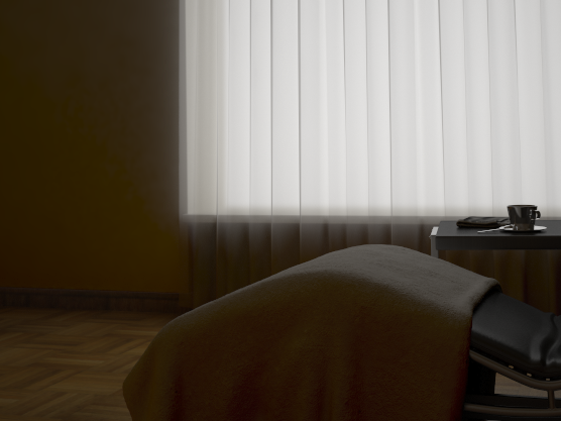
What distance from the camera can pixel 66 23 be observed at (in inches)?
181

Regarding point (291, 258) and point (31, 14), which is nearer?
point (291, 258)

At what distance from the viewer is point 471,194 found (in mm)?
3824

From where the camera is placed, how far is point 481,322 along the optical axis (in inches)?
85.6

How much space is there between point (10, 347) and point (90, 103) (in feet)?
4.35

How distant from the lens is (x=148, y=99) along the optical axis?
4.46 metres

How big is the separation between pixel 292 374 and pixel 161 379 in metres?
0.34

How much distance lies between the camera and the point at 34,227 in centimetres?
474

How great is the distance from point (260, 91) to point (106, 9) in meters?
0.99

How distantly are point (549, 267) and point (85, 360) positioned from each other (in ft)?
6.24

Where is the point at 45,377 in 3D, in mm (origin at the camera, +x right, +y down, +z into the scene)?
(-835, 584, 3355)

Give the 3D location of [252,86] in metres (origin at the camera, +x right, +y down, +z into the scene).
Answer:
(-0.13, -0.58, 4.14)

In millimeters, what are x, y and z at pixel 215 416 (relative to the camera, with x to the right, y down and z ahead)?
(-156, 494, 2278)

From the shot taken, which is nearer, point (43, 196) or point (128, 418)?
point (128, 418)

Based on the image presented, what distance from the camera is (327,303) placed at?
7.07 feet

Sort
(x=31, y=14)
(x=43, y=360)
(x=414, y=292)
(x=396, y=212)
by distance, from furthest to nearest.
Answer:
(x=31, y=14)
(x=396, y=212)
(x=43, y=360)
(x=414, y=292)

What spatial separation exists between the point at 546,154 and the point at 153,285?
2009 millimetres

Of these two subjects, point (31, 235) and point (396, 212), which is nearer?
point (396, 212)

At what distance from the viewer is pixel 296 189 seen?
4158 millimetres

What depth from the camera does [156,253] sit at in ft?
14.8

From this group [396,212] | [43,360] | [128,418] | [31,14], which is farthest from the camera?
[31,14]

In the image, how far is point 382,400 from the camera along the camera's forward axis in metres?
2.12

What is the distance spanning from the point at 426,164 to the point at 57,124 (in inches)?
77.1
